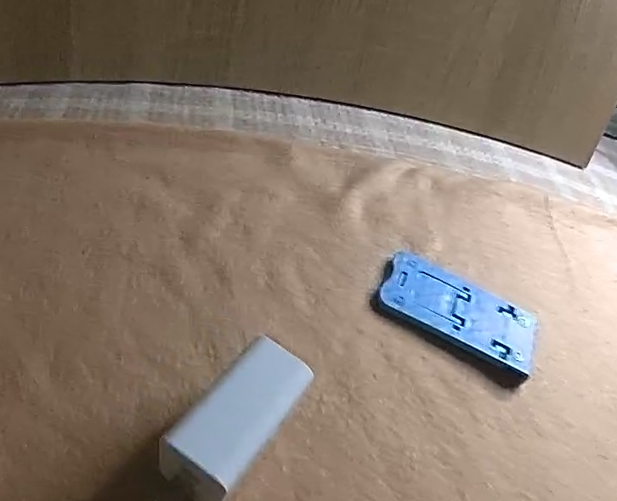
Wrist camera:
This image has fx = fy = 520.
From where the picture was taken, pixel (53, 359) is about 6.8 inches away.
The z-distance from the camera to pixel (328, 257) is 9.3 inches.
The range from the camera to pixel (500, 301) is 9.5 inches.
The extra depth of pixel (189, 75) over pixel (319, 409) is 4.9 inches.
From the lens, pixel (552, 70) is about 13.2 inches away.
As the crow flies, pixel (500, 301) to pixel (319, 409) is 4.3 inches.
